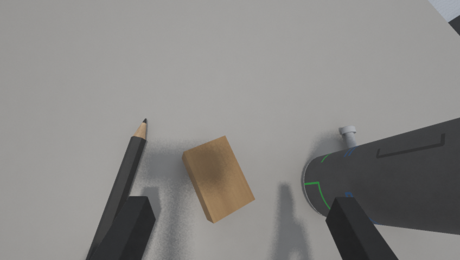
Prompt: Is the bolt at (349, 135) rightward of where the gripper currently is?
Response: yes

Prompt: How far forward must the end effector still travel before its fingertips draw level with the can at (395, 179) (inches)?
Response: 0.2 in

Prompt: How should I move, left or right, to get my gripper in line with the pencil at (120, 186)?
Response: left

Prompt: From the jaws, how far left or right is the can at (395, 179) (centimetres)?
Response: right: 7.7 cm

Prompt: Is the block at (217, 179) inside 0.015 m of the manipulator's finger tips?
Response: no

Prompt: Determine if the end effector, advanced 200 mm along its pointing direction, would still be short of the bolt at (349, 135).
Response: no

